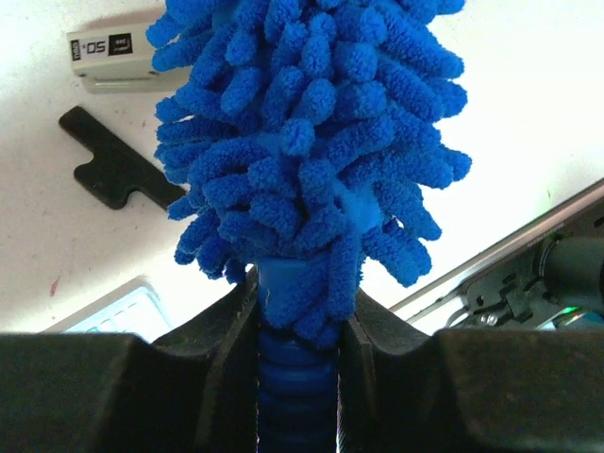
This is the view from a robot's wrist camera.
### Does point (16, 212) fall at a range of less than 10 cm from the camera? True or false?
False.

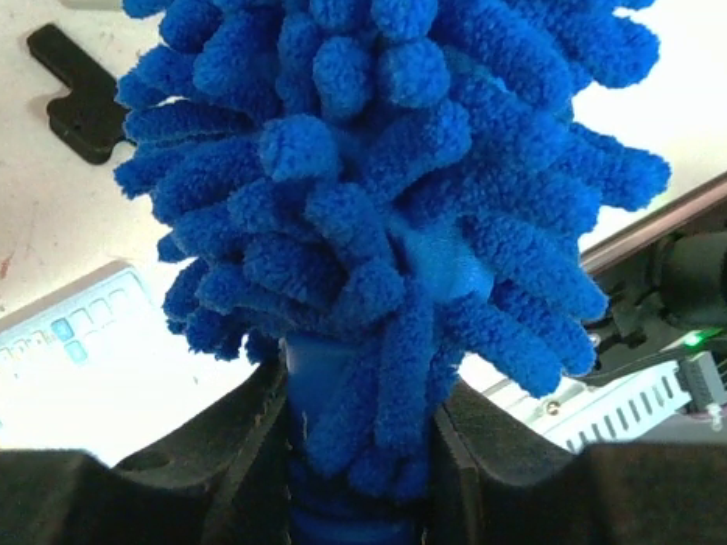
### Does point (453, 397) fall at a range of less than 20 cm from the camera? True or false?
True.

